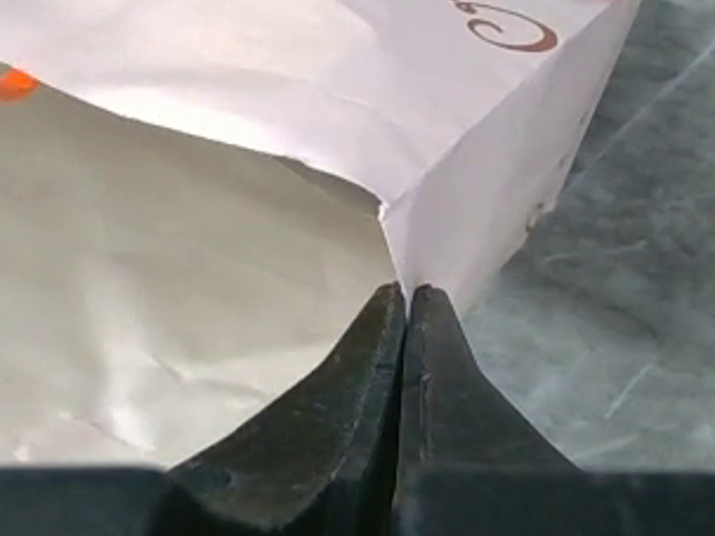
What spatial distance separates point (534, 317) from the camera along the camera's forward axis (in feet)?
1.30

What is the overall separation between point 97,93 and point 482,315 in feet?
0.93

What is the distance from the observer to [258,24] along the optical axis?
0.16 metres

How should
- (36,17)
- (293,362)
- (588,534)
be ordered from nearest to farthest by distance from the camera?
(588,534)
(36,17)
(293,362)

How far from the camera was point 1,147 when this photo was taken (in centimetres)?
27.0

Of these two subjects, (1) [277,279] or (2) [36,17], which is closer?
(2) [36,17]

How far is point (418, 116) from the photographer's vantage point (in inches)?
5.80

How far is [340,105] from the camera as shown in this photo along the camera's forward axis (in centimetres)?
14.6

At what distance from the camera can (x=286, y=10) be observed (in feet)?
0.54

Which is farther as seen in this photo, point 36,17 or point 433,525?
point 36,17

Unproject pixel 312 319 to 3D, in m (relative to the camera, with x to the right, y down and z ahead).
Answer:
(-0.011, 0.013, 0.250)

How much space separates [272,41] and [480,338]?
265 millimetres

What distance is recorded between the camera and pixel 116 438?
0.23 meters

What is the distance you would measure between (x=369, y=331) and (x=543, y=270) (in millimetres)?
283

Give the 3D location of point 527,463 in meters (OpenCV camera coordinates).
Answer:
(0.015, 0.017, 0.079)

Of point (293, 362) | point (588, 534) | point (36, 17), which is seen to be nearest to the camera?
point (588, 534)

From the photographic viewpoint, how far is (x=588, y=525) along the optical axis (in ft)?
0.11

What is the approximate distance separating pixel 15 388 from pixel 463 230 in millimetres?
130

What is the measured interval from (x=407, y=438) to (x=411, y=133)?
0.07 meters

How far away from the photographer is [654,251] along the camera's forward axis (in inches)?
14.94

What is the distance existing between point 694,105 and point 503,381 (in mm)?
142

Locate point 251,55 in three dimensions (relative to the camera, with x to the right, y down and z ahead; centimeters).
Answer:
(-1.7, -3.5, 15.3)
